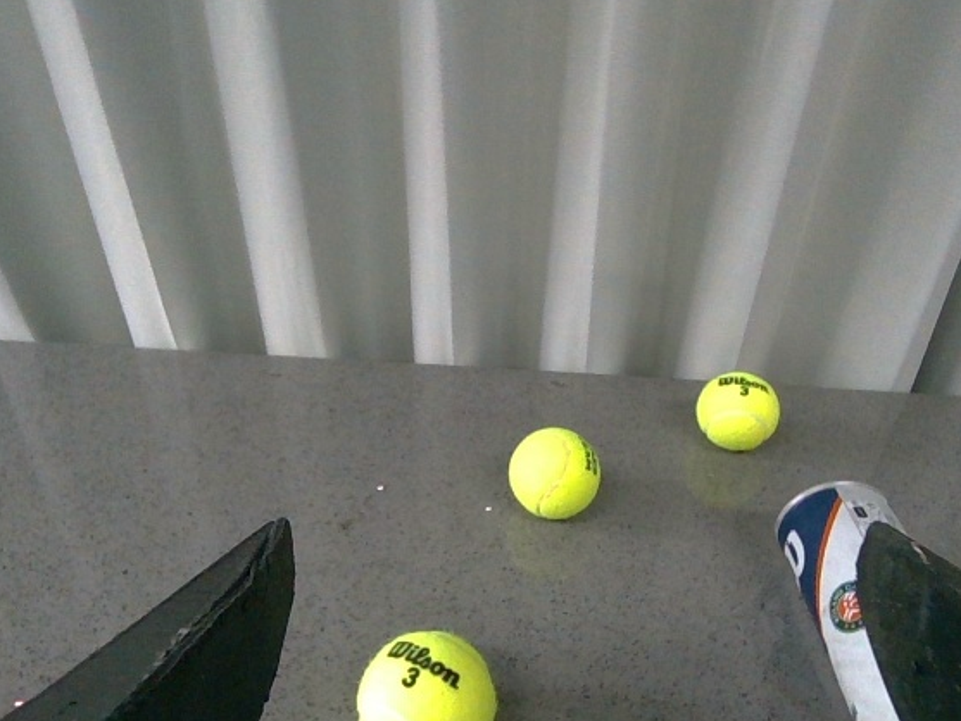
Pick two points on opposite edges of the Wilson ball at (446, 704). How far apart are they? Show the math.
Real span ≈ 6.9 cm
Endpoints: (356, 704), (497, 704)
Span in the image = 497 - 356 = 141 px
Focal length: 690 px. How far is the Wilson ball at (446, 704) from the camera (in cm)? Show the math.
Distance = focal length × real span / span in the image = 690 × 6.9 / 141 = 33.8 cm
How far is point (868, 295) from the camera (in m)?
0.670
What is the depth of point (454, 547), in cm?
48.7
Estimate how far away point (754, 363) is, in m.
0.713
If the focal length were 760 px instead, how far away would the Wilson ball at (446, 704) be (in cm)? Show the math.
Distance = focal length × real span / span in the image = 760 × 6.9 / 141 = 37.2 cm
